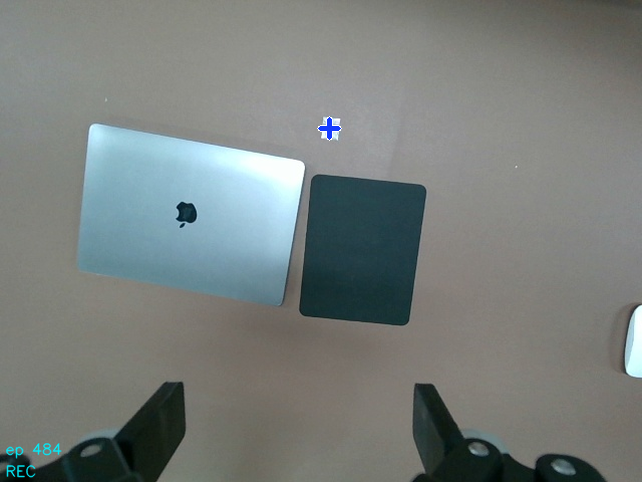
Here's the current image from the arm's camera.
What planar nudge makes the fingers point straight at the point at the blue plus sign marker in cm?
Correction is 1.7 centimeters to the right and 18.9 centimeters up.
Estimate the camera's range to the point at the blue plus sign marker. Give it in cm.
Looks like 53.8 centimeters.
